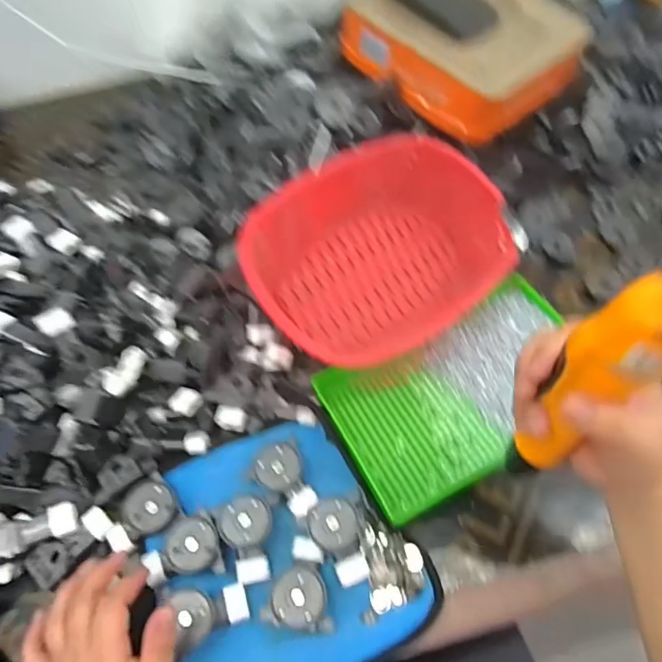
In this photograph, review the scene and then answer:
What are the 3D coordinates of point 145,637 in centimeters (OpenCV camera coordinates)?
(-12.4, 20.5, 33.2)

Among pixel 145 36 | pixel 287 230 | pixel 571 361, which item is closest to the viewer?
pixel 571 361

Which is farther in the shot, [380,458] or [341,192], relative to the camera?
[341,192]

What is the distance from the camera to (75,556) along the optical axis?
408 mm

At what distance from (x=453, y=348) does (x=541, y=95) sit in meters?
0.378

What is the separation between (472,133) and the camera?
59.4 centimetres

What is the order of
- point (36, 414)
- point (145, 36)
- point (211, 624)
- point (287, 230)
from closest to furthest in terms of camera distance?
point (211, 624) < point (36, 414) < point (287, 230) < point (145, 36)

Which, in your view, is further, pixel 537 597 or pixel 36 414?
pixel 36 414

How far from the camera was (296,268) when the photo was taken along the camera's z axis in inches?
19.87

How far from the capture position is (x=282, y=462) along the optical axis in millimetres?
435

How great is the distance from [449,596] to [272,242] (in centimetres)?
34.5

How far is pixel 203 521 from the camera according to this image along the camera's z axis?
414 mm

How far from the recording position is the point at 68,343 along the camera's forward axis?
1.457 ft

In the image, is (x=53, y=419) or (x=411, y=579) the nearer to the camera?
(x=411, y=579)

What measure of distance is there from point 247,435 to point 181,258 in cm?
23.9

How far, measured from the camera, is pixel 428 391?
475mm

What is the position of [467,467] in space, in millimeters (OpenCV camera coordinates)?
(119, 119, 432)

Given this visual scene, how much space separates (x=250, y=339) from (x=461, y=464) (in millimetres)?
233

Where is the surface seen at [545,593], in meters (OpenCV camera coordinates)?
(0.166, 0.203, 0.383)

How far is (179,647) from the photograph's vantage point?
368 millimetres

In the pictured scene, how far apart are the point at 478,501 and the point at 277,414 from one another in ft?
0.652

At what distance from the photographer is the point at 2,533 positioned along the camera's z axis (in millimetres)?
402

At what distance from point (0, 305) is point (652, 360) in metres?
0.502
